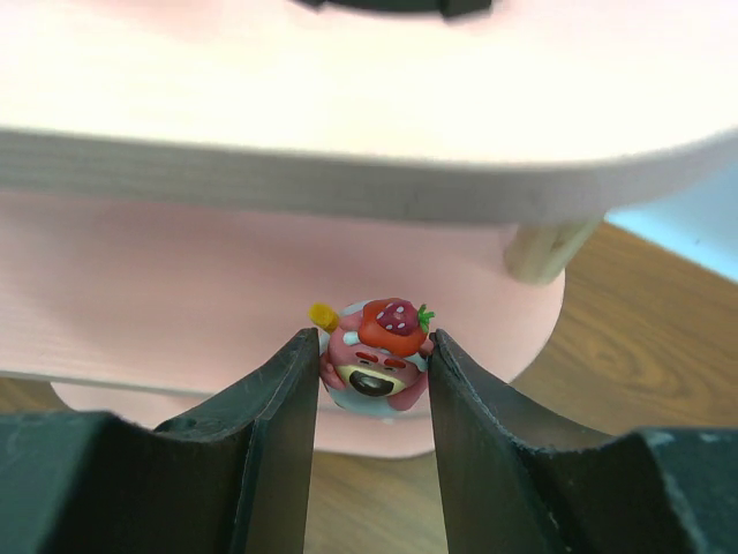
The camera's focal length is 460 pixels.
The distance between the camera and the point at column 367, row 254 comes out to 25 cm.
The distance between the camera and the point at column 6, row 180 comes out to 7 cm.
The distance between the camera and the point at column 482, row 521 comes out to 7 cm.
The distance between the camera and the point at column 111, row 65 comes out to 7 cm.
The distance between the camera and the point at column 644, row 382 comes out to 41 cm.
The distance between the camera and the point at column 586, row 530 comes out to 4 cm.
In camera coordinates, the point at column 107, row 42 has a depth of 7 cm.
